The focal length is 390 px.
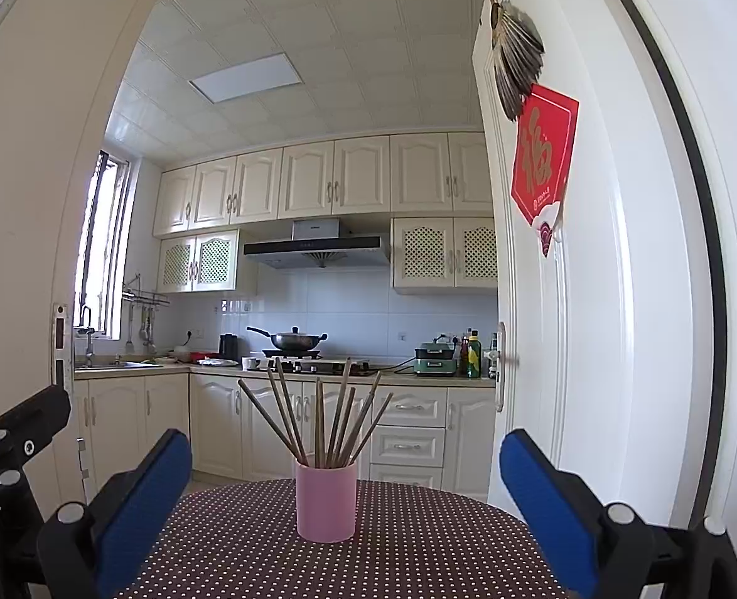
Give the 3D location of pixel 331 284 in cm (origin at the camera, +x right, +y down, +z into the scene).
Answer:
(-26.3, -10.9, 274.5)

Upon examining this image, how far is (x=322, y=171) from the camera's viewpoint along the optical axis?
2.477 m

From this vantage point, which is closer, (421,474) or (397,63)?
(397,63)

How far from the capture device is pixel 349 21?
1.421 metres

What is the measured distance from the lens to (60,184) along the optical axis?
405mm

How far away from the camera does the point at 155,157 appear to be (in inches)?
101.07

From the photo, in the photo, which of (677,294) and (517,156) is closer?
(677,294)

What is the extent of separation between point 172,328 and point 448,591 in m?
3.089

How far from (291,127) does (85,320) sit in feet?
6.092

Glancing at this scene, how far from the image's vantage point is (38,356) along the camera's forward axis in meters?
0.374

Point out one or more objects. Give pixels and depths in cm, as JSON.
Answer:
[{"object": "cup", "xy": [326, 501], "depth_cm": 44.1}]

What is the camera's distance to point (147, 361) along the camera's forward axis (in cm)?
236.0

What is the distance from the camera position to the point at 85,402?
4.695 ft

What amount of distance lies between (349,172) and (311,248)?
1.856ft

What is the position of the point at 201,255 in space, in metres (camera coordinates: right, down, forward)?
(-1.236, -0.336, 2.699)

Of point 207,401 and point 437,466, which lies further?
point 207,401

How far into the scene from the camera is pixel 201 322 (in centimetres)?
291.8

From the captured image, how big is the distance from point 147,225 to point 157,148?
60.6 centimetres
